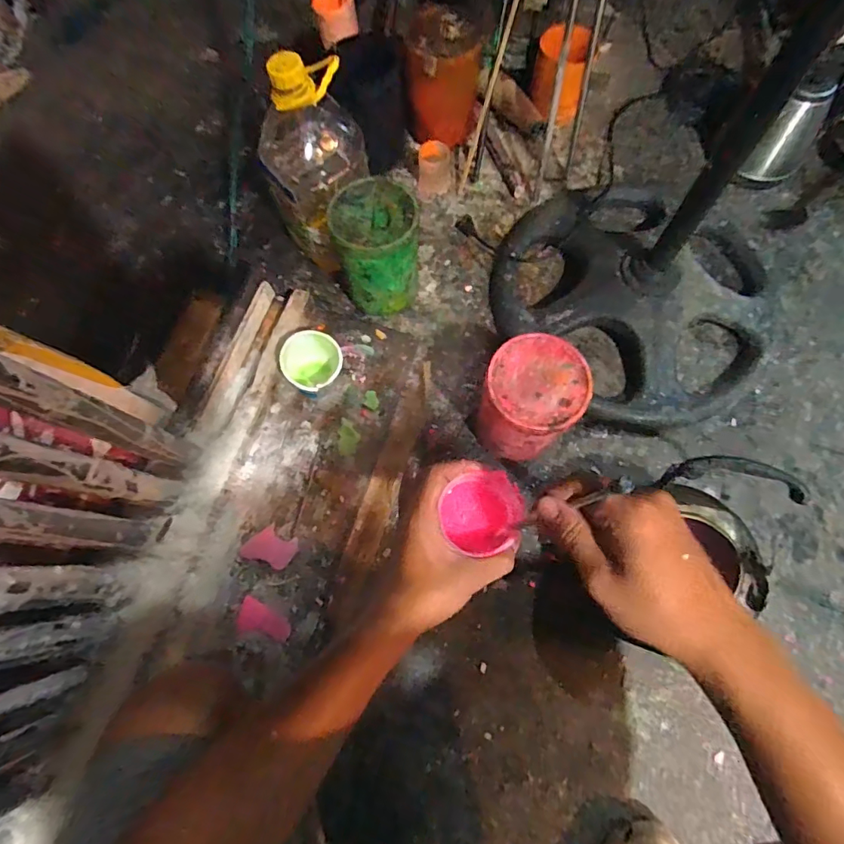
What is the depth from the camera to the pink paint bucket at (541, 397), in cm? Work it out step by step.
Edges: (531, 332), (530, 460)
Physical size across the view ~ 18.4 cm
Apparent size = sqrt((531 - 530)**2 + (460 - 332)**2) = 128 px
Focal length ~ 470 px
Distance from the camera = focal length * physical size / apparent size = 470 * 18.4 / 128 = 67.6 cm
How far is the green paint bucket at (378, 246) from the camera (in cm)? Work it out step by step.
Edges: (373, 176), (373, 316)
Physical size across the view ~ 23.7 cm
Apparent size = 316 - 176 = 140 px
Distance from the camera = focal length * physical size / apparent size = 470 * 23.7 / 140 = 79.6 cm
